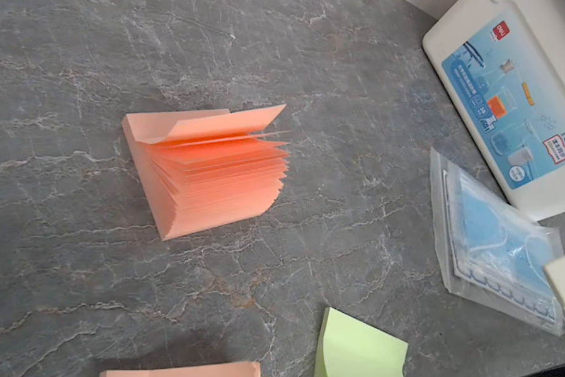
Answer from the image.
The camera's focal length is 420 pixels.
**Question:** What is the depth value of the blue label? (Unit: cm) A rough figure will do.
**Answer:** approximately 51 centimeters

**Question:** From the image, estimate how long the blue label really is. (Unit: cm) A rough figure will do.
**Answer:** approximately 18 centimeters

